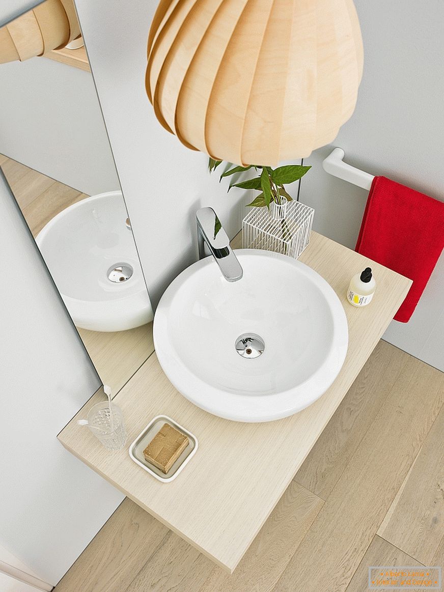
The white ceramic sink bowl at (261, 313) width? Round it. about 0.4 m
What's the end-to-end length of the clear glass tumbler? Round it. about 0.1 m
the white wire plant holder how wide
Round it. about 0.1 m
